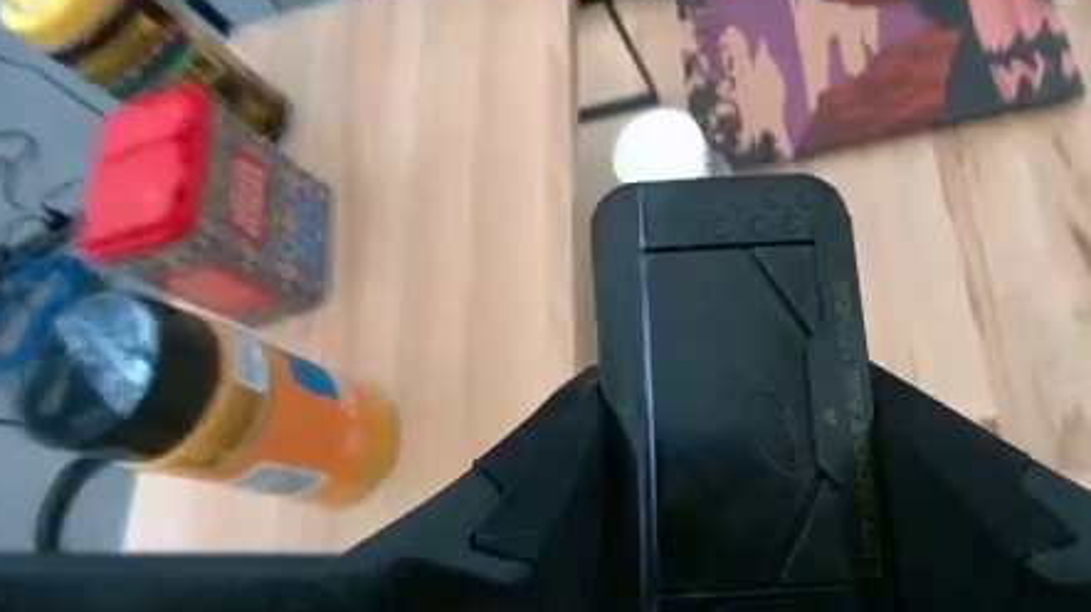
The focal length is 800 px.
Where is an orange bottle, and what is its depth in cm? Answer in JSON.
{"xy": [159, 391], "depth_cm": 20.8}
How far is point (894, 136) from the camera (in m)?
0.456
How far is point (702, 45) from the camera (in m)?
0.508
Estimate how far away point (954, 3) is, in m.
0.466
